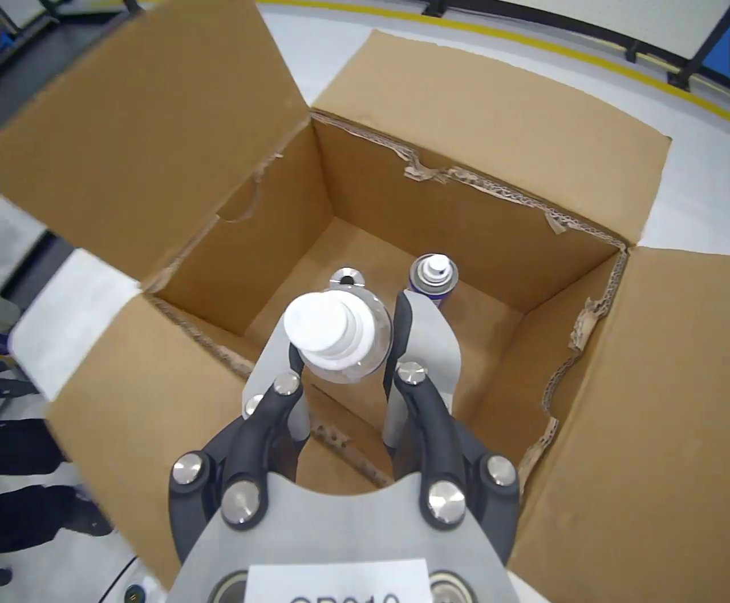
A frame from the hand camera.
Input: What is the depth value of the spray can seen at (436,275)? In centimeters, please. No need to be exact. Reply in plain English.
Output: The spray can seen at (436,275) lies at roughly 25 centimeters from the camera.
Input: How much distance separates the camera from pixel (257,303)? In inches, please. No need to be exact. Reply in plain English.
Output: Relative to the camera, pixel (257,303) sits at a depth of 14 inches.
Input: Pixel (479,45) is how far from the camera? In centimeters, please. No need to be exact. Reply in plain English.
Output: Measured from the camera, pixel (479,45) is 148 centimeters away.
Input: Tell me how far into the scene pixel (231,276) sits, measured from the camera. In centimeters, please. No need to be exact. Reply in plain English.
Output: Relative to the camera, pixel (231,276) sits at a depth of 30 centimeters.
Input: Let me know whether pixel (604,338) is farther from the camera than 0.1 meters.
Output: Yes
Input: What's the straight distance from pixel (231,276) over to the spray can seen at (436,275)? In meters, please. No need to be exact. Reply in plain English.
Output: A string stretched from pixel (231,276) to the spray can seen at (436,275) would measure 0.21 meters.
